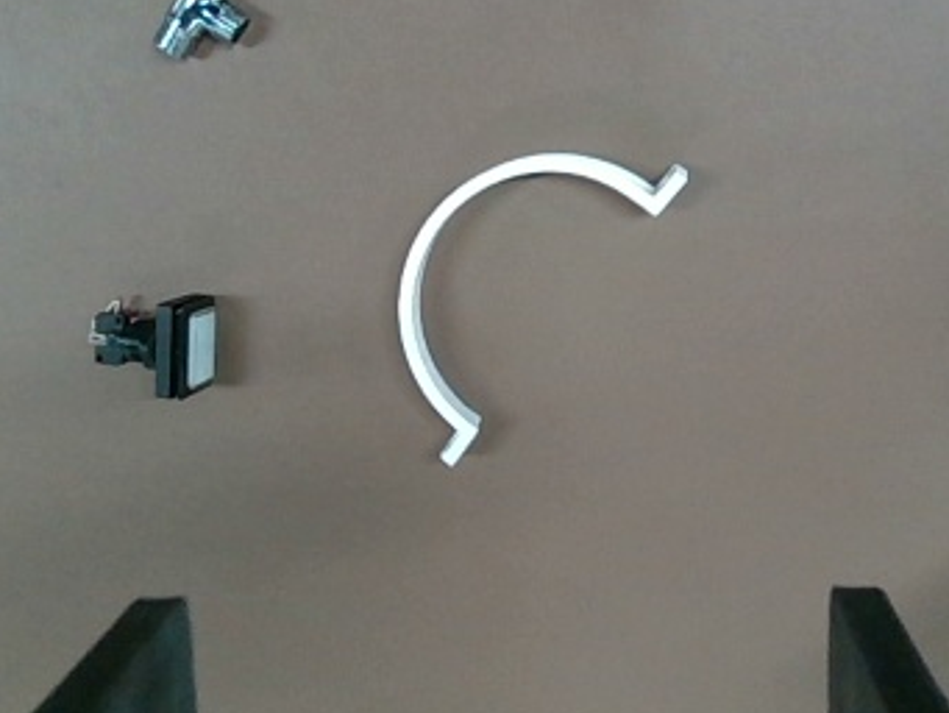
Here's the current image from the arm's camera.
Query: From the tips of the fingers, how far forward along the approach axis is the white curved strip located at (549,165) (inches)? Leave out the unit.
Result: 16.1
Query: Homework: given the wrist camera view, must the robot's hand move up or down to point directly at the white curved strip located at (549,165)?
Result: up
